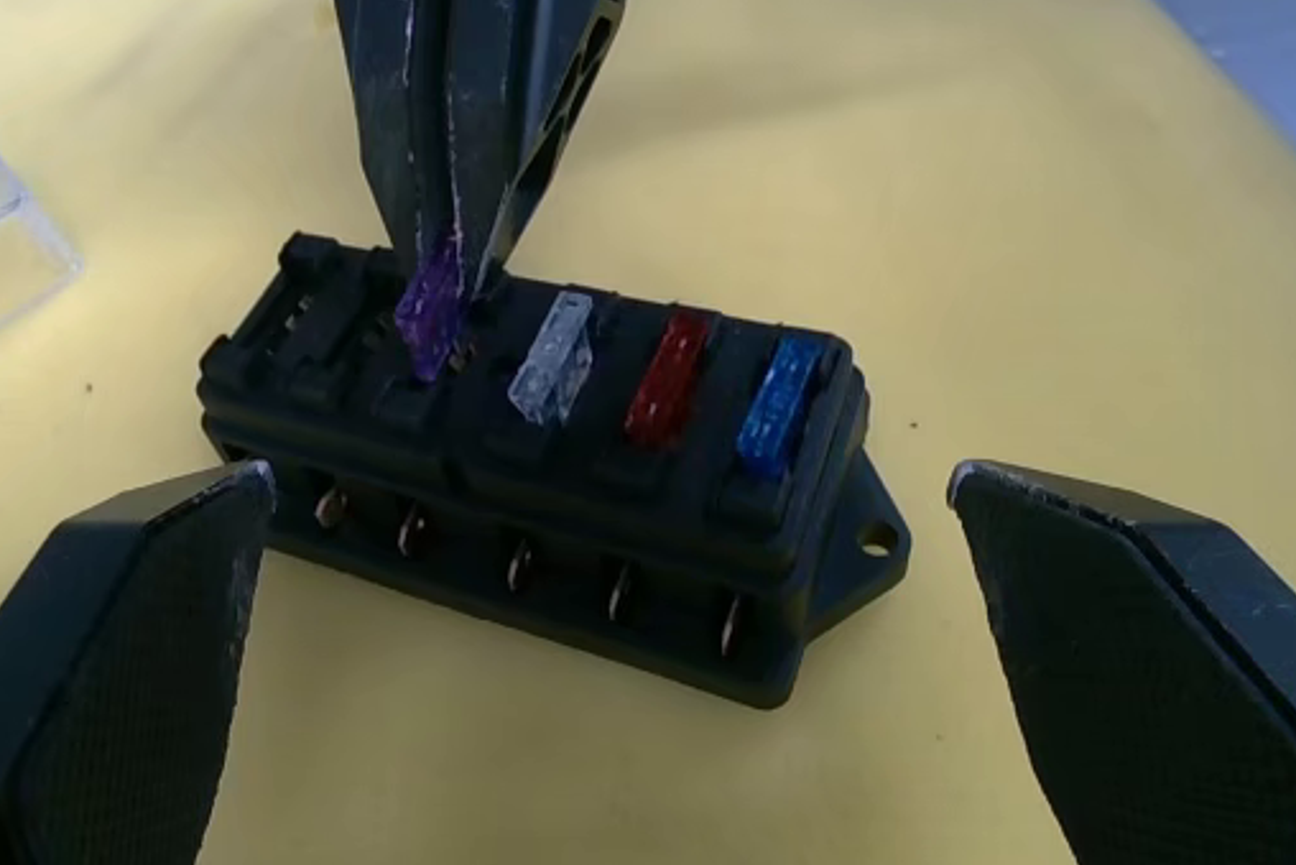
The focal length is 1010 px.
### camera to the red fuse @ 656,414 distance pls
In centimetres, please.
~13.1 centimetres

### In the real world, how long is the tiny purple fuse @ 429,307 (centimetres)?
~1.7 centimetres

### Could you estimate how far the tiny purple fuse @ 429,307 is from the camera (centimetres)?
~13.5 centimetres

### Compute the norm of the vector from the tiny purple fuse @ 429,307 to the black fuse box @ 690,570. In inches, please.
~1.9 inches

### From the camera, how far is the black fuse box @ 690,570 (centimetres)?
~12.8 centimetres

